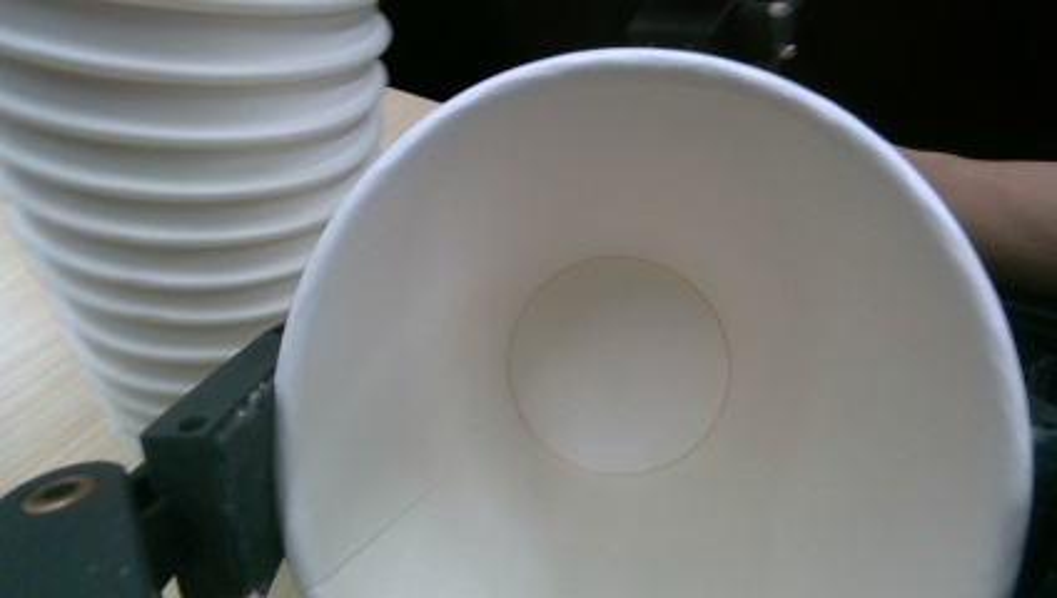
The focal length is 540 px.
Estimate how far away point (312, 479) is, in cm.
7.3
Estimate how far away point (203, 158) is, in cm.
10.7
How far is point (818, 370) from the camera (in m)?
0.09
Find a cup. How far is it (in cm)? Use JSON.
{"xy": [616, 362], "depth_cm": 11.4}
